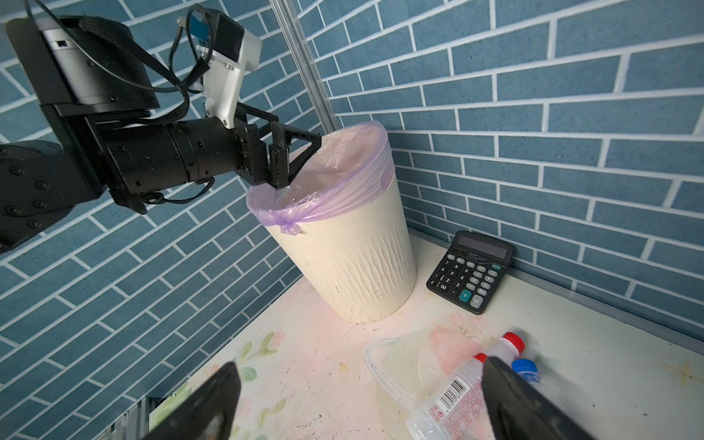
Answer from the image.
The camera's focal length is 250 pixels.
depth from camera for the point at (510, 292)
I need it in m. 0.460
Tell me how far it is between the point at (145, 81) and the point at (252, 317). I need it in m. 0.628
I want the one farther from the camera, the point at (528, 227) or the point at (252, 317). point at (252, 317)
Could you estimate how far the point at (206, 50) is from the camera, in m? 0.238
How far is the point at (206, 50) away from the point at (268, 166), in m? 0.113
